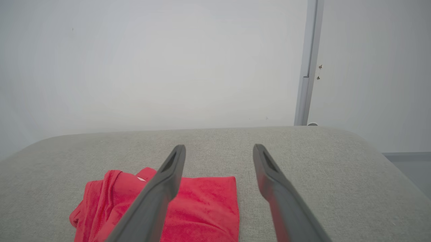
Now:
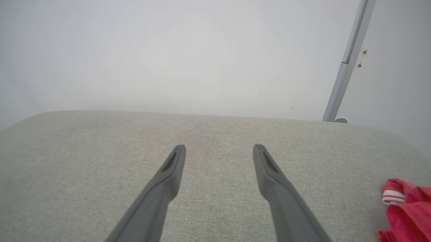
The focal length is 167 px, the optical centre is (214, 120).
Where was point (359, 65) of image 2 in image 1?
[318, 77]
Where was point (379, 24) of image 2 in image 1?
[327, 44]
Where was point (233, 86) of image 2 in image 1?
[216, 103]
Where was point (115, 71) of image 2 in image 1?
[114, 97]
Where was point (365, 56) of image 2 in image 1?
[321, 70]
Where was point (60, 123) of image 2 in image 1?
[66, 144]
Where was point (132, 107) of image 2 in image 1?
[129, 127]
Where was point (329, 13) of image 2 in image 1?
[285, 39]
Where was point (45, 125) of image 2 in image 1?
[53, 146]
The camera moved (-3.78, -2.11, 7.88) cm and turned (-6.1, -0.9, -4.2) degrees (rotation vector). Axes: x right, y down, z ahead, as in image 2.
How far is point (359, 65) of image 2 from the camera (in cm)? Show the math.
In image 1: (318, 77)
Lens distortion: too large to triangulate
Depth by eye ≈ 44.8 cm
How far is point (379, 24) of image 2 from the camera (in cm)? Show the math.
In image 1: (327, 44)
Lens distortion: too large to triangulate
Depth by eye ≈ 38.9 cm
